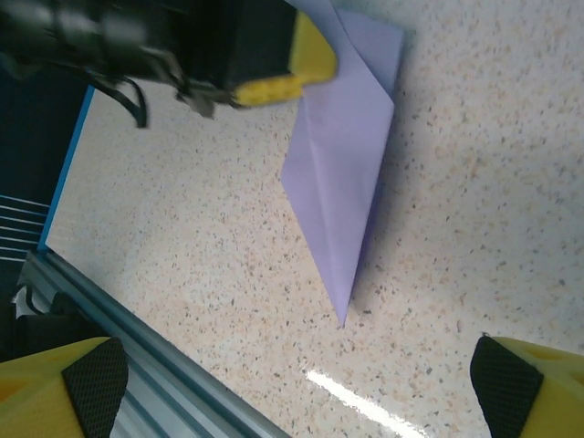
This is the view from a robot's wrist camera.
the spot at (173, 265) distance from lens (cm) ... 36.8
the spot at (432, 240) distance from lens (cm) ... 21.0
the spot at (536, 189) depth estimate (cm) ... 18.3
camera-nearest of the spot at (321, 90) and the spot at (532, 154) ... spot at (532, 154)
lens-to-spot at (530, 422) distance (cm) ... 7.2
the spot at (321, 90) ↔ the spot at (536, 189) distance (cm) ... 13.4
estimated 3D distance, the spot at (530, 422) to the spot at (202, 129) (cm) ... 37.8
sensor-to-spot at (202, 129) distance (cm) ... 39.0
